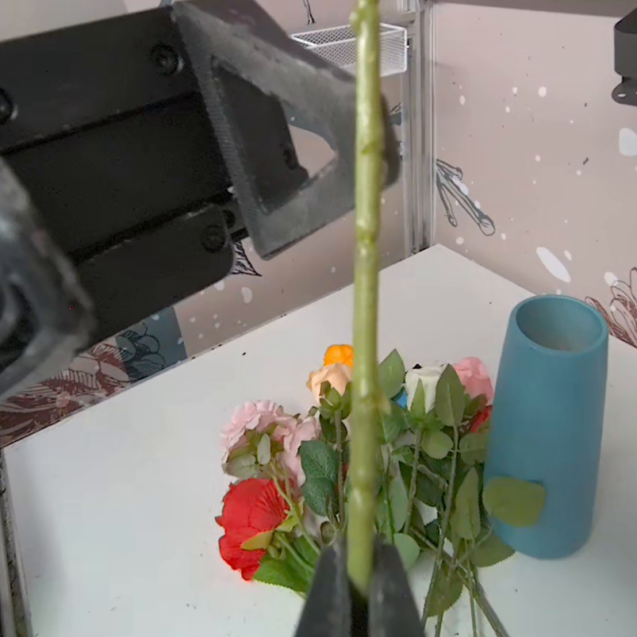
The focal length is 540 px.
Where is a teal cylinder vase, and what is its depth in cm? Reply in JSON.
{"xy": [549, 390], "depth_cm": 39.1}
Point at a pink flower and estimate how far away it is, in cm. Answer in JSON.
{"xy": [470, 367], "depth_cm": 58.1}
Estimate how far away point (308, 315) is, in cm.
81.6
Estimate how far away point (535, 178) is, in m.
0.778
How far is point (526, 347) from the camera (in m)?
0.389
